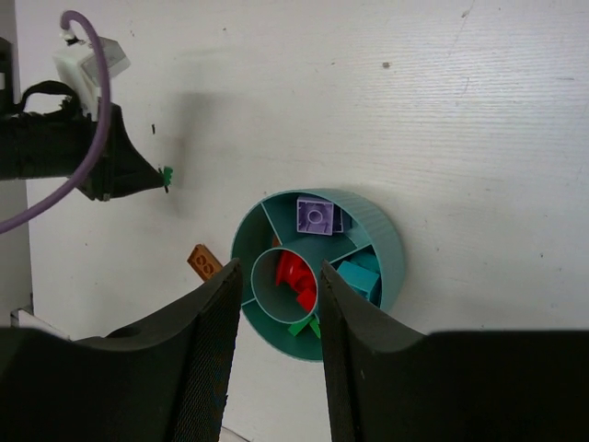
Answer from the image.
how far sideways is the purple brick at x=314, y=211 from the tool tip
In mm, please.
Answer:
Right: 22 millimetres
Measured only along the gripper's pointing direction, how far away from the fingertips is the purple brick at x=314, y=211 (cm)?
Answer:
12.6 centimetres
